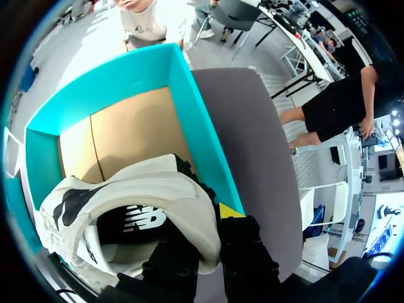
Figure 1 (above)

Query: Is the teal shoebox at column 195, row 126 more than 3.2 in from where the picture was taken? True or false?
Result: True.
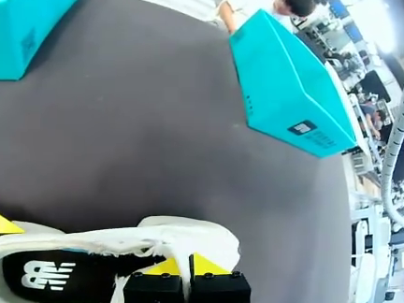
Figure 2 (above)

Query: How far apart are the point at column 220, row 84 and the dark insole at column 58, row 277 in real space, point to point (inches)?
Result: 16.0
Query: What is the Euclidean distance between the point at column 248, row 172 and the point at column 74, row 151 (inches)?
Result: 11.1
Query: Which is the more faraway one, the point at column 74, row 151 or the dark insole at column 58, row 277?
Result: point at column 74, row 151
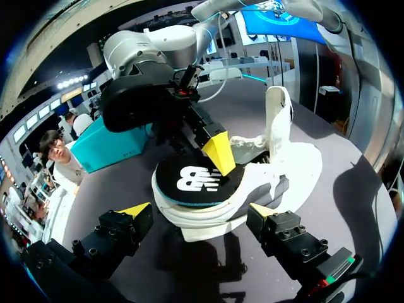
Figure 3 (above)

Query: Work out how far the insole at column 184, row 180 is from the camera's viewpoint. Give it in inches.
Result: 5.0
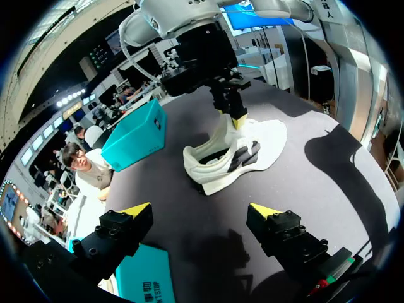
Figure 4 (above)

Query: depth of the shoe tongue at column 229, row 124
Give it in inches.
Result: 10.0
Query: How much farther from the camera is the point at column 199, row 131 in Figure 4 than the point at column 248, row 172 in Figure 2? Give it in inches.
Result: 7.6
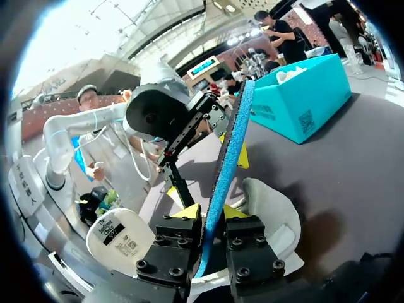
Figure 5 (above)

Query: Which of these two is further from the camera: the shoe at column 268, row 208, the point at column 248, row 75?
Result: point at column 248, row 75
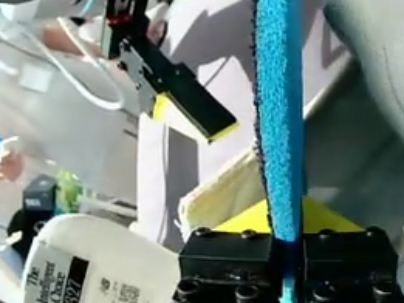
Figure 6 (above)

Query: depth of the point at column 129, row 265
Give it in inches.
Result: 5.6
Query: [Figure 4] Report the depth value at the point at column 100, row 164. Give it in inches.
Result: 40.0
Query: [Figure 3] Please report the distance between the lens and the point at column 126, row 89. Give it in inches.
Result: 4.0
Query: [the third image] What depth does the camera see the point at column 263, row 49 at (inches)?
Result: 94.6
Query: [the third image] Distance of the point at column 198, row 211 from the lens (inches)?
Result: 5.2
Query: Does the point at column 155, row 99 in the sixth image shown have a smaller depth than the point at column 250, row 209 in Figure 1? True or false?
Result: True.
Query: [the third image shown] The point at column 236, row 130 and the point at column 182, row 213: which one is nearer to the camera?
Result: point at column 182, row 213
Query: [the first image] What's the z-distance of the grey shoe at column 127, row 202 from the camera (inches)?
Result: 2.6
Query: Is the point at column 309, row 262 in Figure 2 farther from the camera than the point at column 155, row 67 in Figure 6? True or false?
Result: True.
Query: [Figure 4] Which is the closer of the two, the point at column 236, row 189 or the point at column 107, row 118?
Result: point at column 236, row 189
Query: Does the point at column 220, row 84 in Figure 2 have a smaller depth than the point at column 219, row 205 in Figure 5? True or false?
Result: False.
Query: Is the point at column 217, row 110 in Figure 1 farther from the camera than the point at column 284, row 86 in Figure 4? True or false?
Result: False.
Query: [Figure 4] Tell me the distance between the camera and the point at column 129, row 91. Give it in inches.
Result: 136.4
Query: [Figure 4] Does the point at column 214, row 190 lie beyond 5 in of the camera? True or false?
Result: True.
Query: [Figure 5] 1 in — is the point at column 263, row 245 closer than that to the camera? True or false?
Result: False.
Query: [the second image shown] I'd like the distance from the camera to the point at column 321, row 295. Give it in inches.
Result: 15.1
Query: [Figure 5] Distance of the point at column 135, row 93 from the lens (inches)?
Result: 5.4
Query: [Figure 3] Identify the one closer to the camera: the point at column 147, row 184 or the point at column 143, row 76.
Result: point at column 143, row 76
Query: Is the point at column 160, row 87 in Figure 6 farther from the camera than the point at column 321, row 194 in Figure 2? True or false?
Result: False.
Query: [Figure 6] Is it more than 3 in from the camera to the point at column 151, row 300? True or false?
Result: True.
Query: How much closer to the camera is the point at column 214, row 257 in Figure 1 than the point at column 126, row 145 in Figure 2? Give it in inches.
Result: 7.1
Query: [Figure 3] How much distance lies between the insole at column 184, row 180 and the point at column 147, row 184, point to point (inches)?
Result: 8.4
